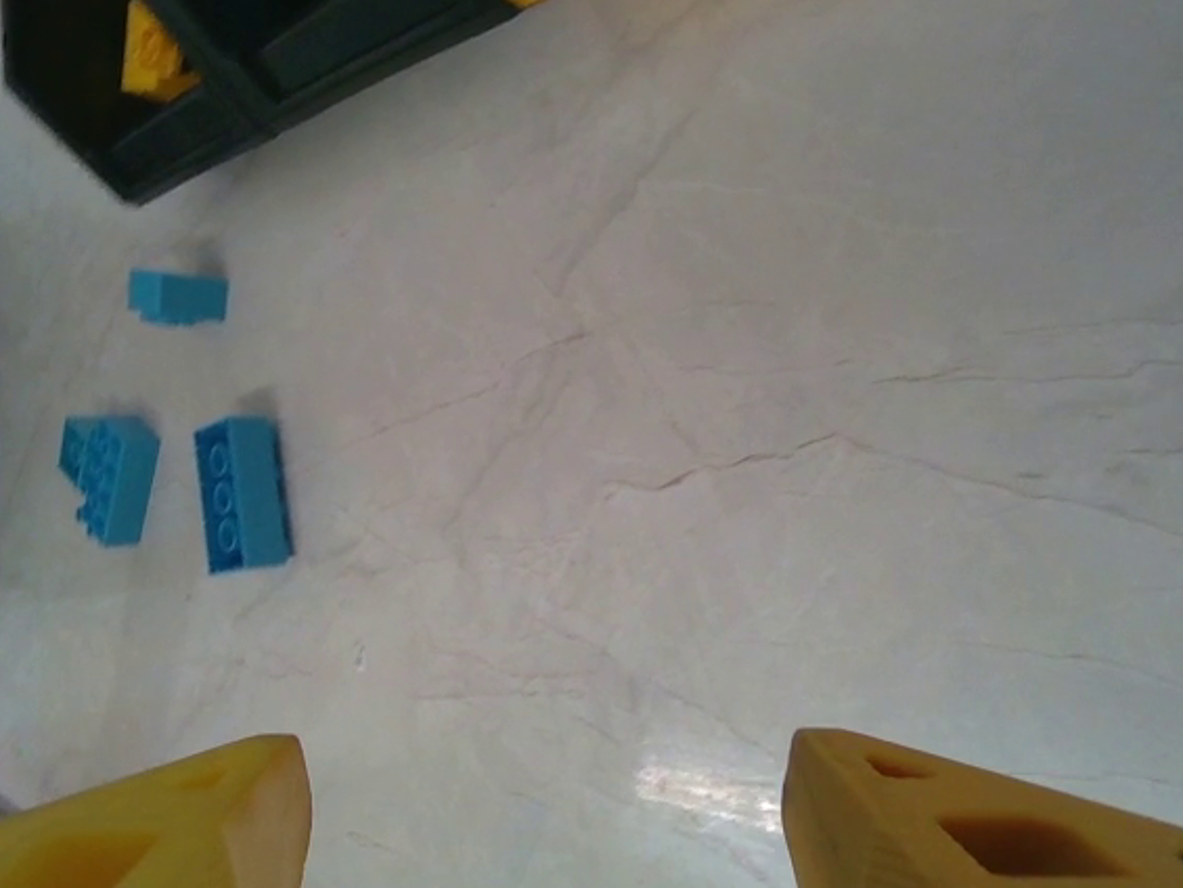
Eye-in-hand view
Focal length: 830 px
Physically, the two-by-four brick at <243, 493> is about 2.4 inches in length.
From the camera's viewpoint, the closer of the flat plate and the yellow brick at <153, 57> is the yellow brick.
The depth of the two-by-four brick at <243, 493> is 13.2 inches.
